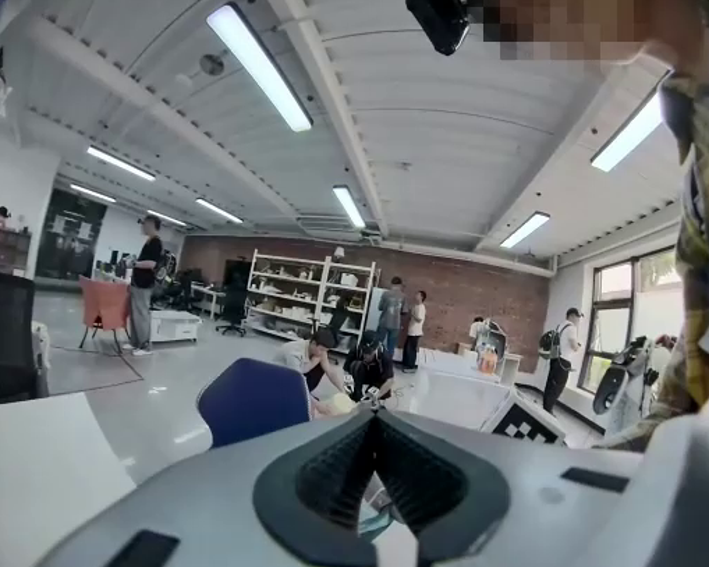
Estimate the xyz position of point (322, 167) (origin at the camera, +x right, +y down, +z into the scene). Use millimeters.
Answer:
(-454, -1617, 2773)

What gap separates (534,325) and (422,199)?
3490 millimetres

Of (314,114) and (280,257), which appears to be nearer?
(314,114)

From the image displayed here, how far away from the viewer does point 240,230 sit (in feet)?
16.39

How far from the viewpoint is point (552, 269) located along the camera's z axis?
329.4 cm

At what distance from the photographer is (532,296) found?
360.4cm

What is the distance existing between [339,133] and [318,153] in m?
0.75

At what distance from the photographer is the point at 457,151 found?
1.92 meters

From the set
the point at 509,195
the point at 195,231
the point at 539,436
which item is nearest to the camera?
the point at 539,436

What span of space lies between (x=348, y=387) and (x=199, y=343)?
270.1 centimetres

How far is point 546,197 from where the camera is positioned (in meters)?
1.98

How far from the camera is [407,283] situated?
438.3 centimetres

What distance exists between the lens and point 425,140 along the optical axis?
1.91 m

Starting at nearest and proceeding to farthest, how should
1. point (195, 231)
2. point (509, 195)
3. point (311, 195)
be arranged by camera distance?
point (509, 195)
point (311, 195)
point (195, 231)

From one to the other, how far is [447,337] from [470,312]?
705 mm

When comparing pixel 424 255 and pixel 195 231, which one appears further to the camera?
pixel 195 231

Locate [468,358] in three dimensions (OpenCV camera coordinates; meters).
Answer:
(1.102, 0.713, 1.771)

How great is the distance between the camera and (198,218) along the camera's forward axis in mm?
4999

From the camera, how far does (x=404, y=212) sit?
3584mm

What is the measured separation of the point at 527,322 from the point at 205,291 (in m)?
7.66

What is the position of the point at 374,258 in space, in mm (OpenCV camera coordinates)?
(428, -562, 4642)

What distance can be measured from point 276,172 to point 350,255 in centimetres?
235.0

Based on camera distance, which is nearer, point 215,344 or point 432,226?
point 215,344
